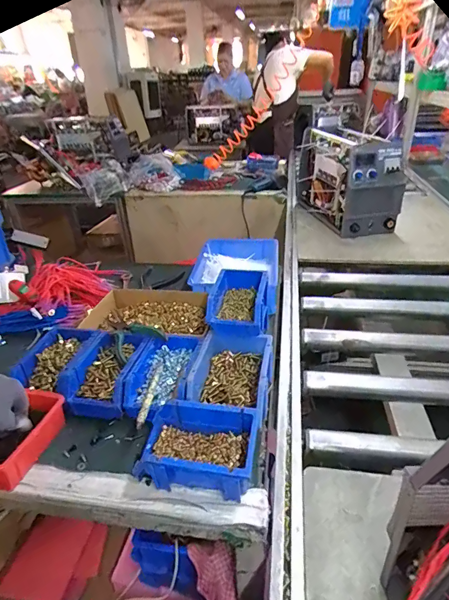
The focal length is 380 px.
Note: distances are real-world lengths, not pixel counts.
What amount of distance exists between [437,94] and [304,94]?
2.887 feet

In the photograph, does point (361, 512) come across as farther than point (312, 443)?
No

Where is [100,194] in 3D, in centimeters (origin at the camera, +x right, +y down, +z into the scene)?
(-60.3, -51.2, 187.1)

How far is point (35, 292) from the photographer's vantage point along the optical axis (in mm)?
875

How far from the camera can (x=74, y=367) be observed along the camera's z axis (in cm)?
65.3

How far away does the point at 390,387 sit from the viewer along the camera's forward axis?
76.7 cm

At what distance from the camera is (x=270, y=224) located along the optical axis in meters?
1.753

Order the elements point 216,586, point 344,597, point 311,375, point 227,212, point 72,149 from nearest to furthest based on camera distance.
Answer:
1. point 344,597
2. point 216,586
3. point 311,375
4. point 227,212
5. point 72,149

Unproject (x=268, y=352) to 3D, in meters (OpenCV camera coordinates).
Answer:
(0.075, 0.089, 0.654)

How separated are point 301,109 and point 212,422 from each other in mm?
2499

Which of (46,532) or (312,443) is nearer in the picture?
(312,443)

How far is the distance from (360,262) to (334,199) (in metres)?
0.372

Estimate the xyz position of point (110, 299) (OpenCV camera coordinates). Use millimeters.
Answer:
(-256, -2, 859)

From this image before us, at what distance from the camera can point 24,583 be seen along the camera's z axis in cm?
76.9

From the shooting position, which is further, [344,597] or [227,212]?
[227,212]

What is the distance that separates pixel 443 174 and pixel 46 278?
2.088m

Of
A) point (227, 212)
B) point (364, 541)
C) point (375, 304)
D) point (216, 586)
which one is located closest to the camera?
point (364, 541)

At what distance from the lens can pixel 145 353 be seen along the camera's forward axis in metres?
0.689

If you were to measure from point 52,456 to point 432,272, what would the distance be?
1123mm

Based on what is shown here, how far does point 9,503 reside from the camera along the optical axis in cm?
53.4

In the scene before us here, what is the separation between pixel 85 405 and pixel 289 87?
7.990 feet

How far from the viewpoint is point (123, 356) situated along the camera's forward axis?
0.704 meters

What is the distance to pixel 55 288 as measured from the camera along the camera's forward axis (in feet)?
3.022
